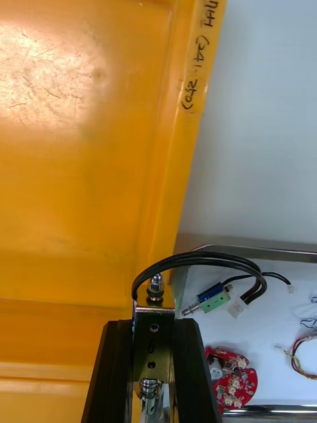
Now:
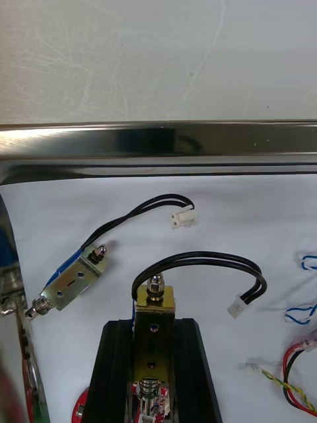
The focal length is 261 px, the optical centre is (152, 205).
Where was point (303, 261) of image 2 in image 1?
[312, 299]
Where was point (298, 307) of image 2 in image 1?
[307, 319]
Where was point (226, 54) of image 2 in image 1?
[298, 211]
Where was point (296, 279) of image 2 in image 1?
[308, 306]
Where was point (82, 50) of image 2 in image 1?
[240, 203]
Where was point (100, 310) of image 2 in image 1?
[214, 313]
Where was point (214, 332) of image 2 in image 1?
[264, 328]
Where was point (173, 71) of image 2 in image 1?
[275, 215]
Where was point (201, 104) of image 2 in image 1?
[283, 228]
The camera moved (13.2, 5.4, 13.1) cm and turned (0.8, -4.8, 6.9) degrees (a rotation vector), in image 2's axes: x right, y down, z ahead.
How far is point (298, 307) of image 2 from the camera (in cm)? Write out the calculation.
Match in image 1: (307, 319)
Lens distortion: small
With the camera's turn undone = (307, 319) rotated by (-0.8, 4.8, -6.9) degrees = (353, 308)
Shift in x = 353 - 298 = 55 px
Pixels from centre = 353 - 152 = 201 px
Depth = (focal length * move right - pixels from centre * move ahead) / shift = (261 * 13.2 - 201 * 13.1) / 55 = (3445.2 - 2633.1) / 55 = 812.1 / 55 = 14.8 cm
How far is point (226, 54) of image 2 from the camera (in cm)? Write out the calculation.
Match in image 1: (298, 211)
Lens distortion: small
With the camera's turn undone = (298, 211) rotated by (-0.8, 4.8, -6.9) degrees = (328, 195)
Shift in y = 195 - 54 = 141 px
Pixels from centre = 195 - 205 = -10 px
Depth = (focal length * move down - pixels from centre * move ahead) / shift = (261 * 5.4 - (-10) * 13.1) / 141 = (1409.4 - (-131)) / 141 = 1540.4 / 141 = 10.9 cm
